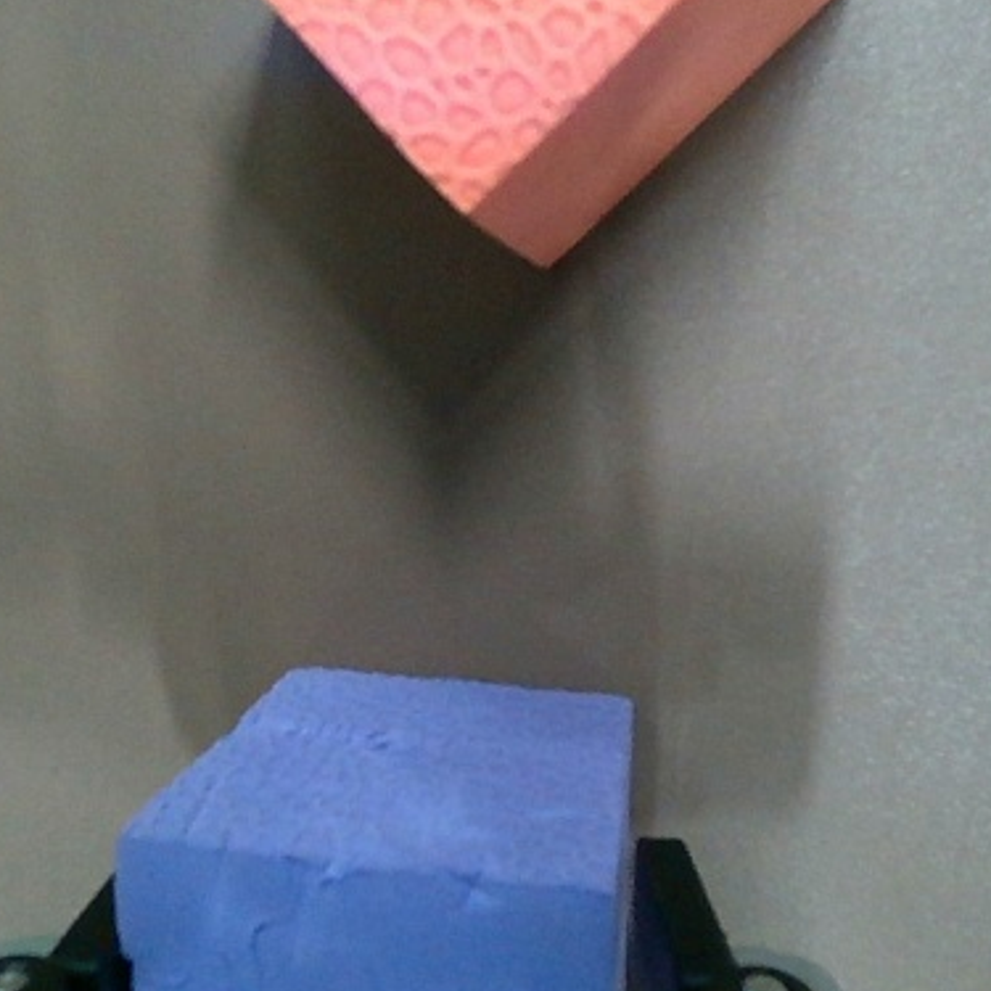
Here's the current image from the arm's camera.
<question>Please report the up or down distance, in the wrist camera image, between the gripper's pointing line and the small matte purple foam cube.</question>
<answer>Up by 0.024 meters.</answer>
<question>Which way should the end effector shift to line up with the pink block, left or right?</question>
<answer>Right.</answer>
<question>Which one, up or down in the camera frame, makes the tool point straight at the pink block?</question>
<answer>Up.</answer>
